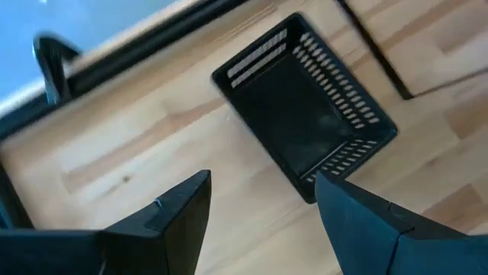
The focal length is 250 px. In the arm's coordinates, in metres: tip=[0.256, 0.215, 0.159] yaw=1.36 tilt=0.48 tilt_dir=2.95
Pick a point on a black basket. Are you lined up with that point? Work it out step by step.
Black basket: pixel (321, 125)
Going straight down, the gripper lands at: (256, 175)
Gap right in the image ≈ 0.076 m
Gap up in the image ≈ 0.058 m
Image right, in the arm's axes = (cos(yaw), sin(yaw)) = (cos(1.36), sin(1.36)) = (0.209, 0.978)
Image up, in the arm's axes = (-sin(yaw), cos(yaw)) = (-0.978, 0.209)
Move = gap right * image right + gap up * image up = 0.076 * (0.209, 0.978) + 0.058 * (-0.978, 0.209) = (-0.041, 0.086) m
New position = tip + move = (0.256, 0.215) + (-0.041, 0.086) = (0.215, 0.301) m
Length of the move = sqrt((-0.041)^2 + 0.086^2) = 0.095 m
Lined up (within 0.02 m)? 0.095 >= 0.02, so no
